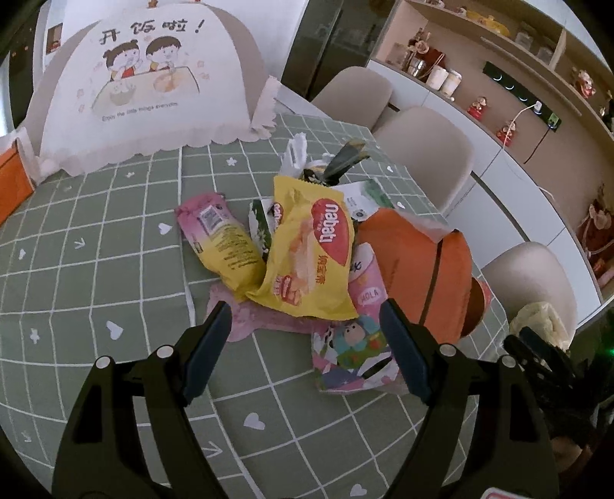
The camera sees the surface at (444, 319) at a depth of 6 inches.
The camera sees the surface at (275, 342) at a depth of 7 inches.
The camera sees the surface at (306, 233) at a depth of 7 inches.
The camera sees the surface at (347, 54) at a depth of 42 inches.
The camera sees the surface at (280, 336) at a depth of 7 inches.
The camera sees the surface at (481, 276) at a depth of 13 inches.
